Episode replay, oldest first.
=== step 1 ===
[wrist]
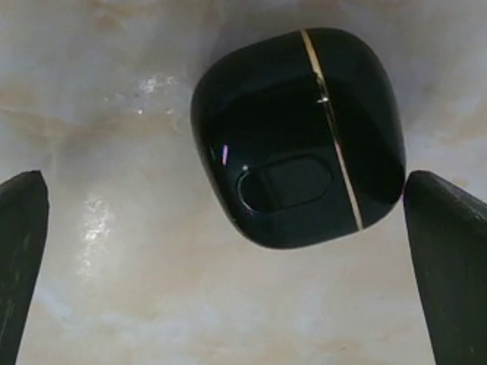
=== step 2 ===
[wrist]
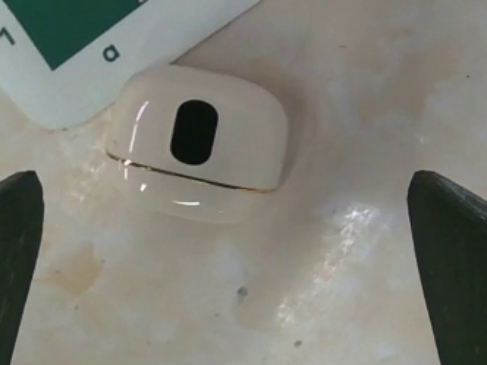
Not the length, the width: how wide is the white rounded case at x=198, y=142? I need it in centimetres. Roughly 5.3 centimetres
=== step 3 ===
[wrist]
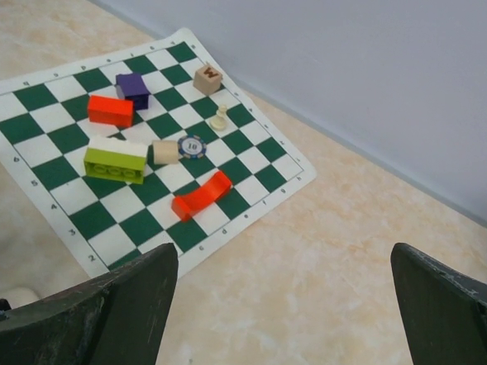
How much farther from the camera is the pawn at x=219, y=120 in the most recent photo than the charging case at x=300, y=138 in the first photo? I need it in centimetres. 38.9 centimetres
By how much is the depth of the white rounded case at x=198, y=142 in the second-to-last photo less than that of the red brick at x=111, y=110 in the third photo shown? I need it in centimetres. 26.7 centimetres
